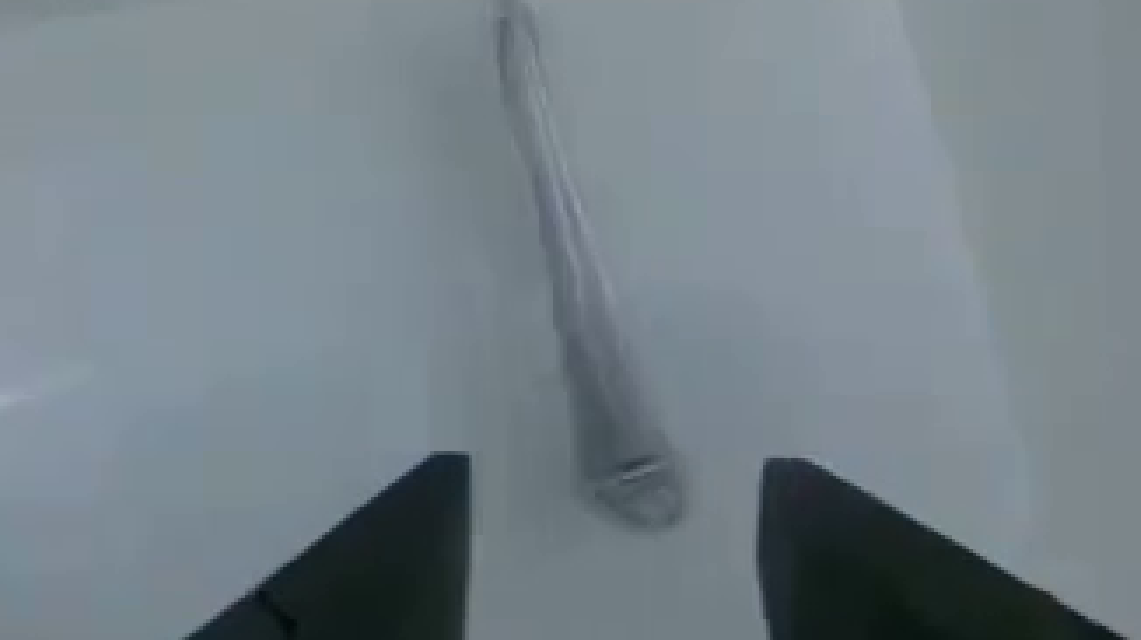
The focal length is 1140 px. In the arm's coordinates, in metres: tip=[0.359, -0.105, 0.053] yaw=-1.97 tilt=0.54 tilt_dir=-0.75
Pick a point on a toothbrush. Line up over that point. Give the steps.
Toothbrush: at (628, 466)
Going straight down, the gripper lands at: (522, 490)
Error right in the image ≈ 0.016 m
Error up in the image ≈ 0.003 m
Image right, in the arm's axes = (cos(yaw), sin(yaw)) = (cos(-1.97), sin(-1.97)) = (-0.389, -0.921)
Image up, in the arm's axes = (-sin(yaw), cos(yaw)) = (0.921, -0.389)
Move = error right * image right + error up * image up = 0.016 * (-0.389, -0.921) + 0.003 * (0.921, -0.389) = (-0.003, -0.016) m
New position = tip + move = (0.359, -0.105) + (-0.003, -0.016) = (0.356, -0.121) m
Distance to move = sqrt((-0.003)^2 + (-0.016)^2) = 0.016 m
Lined up already (within 0.02 m)? 0.016 < 0.02, so yes
